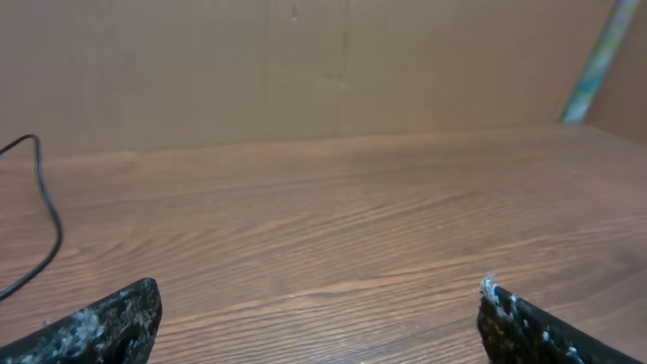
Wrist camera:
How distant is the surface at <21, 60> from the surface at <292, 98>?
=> Straight line: 400 millimeters.
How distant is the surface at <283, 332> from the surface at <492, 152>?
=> Straight line: 589 millimeters.
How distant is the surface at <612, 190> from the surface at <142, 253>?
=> Straight line: 730 millimeters.
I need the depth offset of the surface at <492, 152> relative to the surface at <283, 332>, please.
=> Close to 403 millimeters.
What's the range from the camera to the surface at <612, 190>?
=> It's about 565 millimeters away.
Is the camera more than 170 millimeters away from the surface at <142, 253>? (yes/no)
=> Yes
